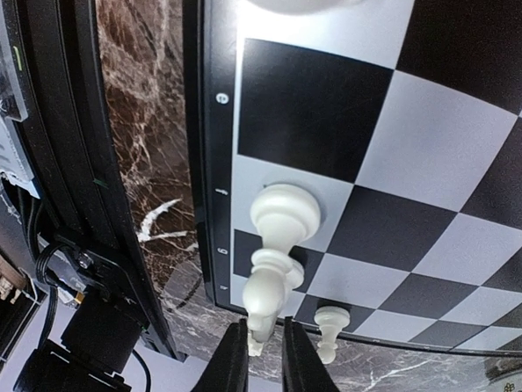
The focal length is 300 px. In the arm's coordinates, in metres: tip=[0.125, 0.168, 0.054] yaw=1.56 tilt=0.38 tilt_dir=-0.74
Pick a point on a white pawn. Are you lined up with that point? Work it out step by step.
White pawn: at (331, 319)
Spot straight below the gripper: (282, 273)
Error right in the image ≈ 0.023 m
Error up in the image ≈ -0.021 m
Image right, in the arm's axes = (cos(yaw), sin(yaw)) = (cos(1.56), sin(1.56)) = (0.011, 1.000)
Image up, in the arm's axes = (-sin(yaw), cos(yaw)) = (-1.000, 0.011)
Move = error right × image right + error up × image up = 0.023 × (0.011, 1.000) + (-0.021) × (-1.000, 0.011) = (0.021, 0.023) m
Goal = tip + move = (0.125, 0.168) + (0.021, 0.023) = (0.146, 0.191) m
Length of the move = √(0.021² + 0.023²) = 0.031 m
Lined up (within 0.02 m)? 0.031 ≥ 0.02, so no
